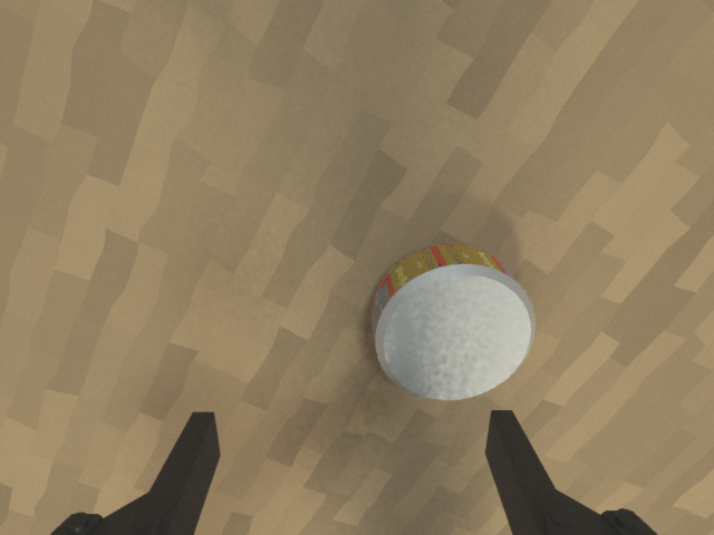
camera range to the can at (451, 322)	24.1 cm.
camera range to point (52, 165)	23.2 cm.
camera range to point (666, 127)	24.0 cm.
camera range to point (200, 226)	24.9 cm.
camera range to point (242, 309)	27.1 cm.
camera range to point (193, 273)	26.0 cm.
